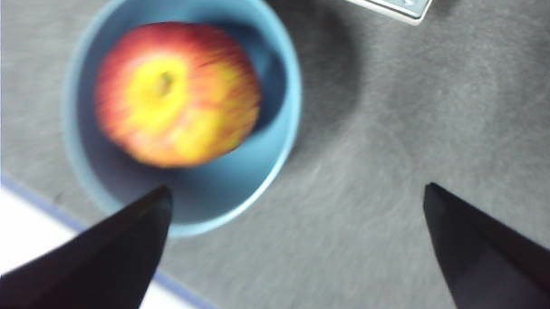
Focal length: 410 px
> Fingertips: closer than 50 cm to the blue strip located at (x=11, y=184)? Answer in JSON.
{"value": true}
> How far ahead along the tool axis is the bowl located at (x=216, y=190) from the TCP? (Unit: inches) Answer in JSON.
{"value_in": 2.8}
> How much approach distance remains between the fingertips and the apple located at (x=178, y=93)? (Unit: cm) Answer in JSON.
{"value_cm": 6.4}
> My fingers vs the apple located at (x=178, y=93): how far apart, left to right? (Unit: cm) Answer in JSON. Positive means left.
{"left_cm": 5.3}
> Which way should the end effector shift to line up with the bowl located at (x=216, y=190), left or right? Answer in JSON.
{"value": "left"}
